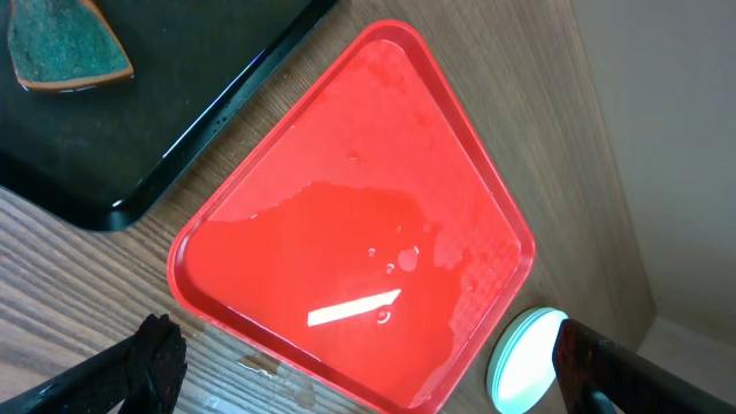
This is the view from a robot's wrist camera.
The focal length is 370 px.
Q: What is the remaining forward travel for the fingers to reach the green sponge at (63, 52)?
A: 0.141 m.
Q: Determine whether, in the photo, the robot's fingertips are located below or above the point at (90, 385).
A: Above.
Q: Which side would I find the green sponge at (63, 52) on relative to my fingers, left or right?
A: Left.
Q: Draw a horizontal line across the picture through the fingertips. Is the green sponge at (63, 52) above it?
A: Yes.
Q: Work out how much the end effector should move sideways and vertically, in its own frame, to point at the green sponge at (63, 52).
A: Left: 0.161 m, up: 0.060 m.
